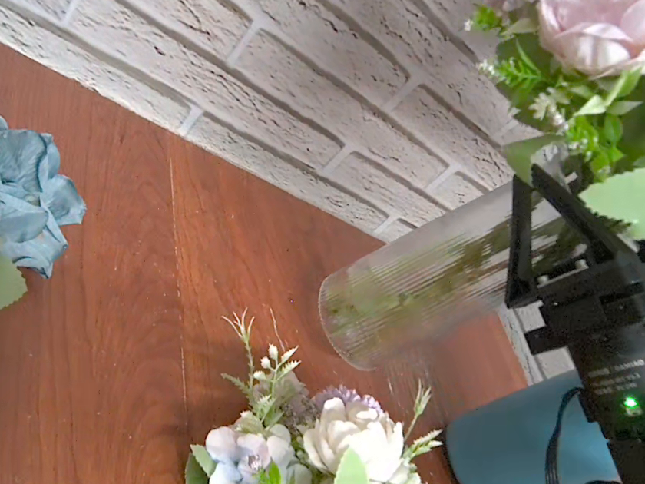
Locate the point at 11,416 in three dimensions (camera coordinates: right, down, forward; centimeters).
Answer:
(-16.0, 8.4, 24.0)

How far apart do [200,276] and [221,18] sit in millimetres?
208

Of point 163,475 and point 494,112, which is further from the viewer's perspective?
point 494,112

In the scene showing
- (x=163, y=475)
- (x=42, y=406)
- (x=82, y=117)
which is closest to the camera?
(x=42, y=406)

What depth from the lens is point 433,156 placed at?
64.7cm

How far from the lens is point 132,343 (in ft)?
1.048

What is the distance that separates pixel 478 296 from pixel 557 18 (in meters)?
0.187

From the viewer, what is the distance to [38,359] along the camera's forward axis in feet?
0.875

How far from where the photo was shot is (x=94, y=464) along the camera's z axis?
0.850 feet

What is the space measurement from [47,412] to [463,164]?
1.792 ft

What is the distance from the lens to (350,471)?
0.854 feet

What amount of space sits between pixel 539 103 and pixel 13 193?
0.861ft

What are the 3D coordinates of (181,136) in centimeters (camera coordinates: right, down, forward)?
(-13.6, -9.1, 48.3)

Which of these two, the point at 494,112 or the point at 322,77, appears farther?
the point at 494,112

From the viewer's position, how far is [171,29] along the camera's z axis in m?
0.442

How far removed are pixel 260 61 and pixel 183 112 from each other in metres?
0.087

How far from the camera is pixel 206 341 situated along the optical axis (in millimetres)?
368

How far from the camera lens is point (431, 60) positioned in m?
0.544

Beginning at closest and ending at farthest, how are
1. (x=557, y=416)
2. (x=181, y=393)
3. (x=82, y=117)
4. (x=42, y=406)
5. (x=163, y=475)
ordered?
1. (x=42, y=406)
2. (x=163, y=475)
3. (x=181, y=393)
4. (x=82, y=117)
5. (x=557, y=416)

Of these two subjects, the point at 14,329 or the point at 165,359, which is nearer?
the point at 14,329

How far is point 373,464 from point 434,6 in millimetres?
388

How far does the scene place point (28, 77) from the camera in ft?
1.245

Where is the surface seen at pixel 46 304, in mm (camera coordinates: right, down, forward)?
(-167, 35, 289)
